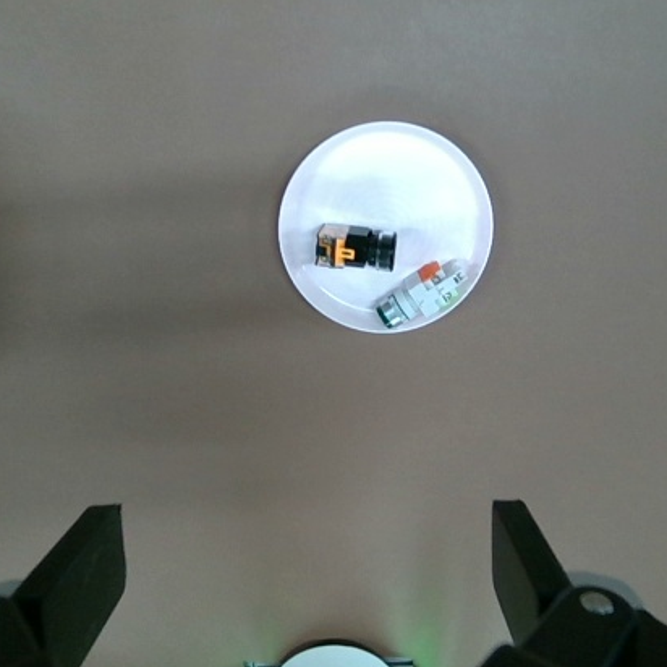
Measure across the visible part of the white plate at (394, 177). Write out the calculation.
Physical size: about 18.3 cm
Edges: (279, 227), (492, 227)
Size in pixels = 492 - 279 = 213 px
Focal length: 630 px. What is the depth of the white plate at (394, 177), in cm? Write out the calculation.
Depth = focal length * physical size / size in pixels = 630 * 18.3 / 213 = 54.1 cm
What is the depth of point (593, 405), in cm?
60.2
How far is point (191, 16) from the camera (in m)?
0.51
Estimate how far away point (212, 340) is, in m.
0.58
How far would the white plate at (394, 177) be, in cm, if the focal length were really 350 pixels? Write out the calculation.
Depth = focal length * physical size / size in pixels = 350 * 18.3 / 213 = 30.1 cm
